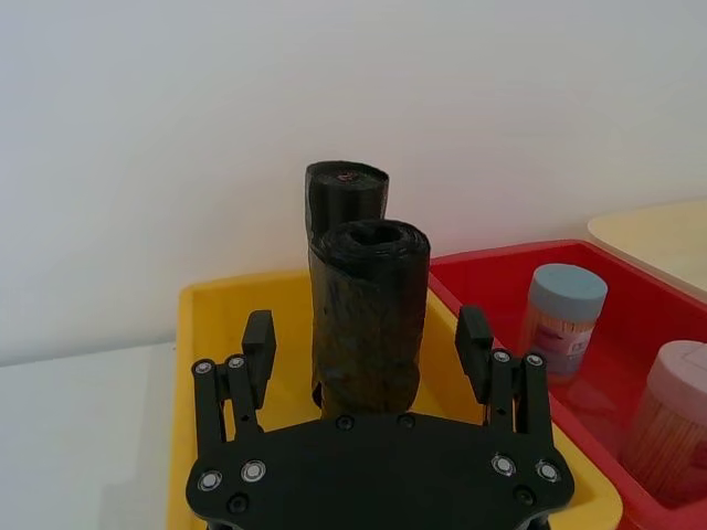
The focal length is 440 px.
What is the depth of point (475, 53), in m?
0.341
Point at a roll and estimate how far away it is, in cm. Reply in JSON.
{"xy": [369, 265], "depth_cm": 16.1}
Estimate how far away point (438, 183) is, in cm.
38.4
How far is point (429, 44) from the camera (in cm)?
32.6
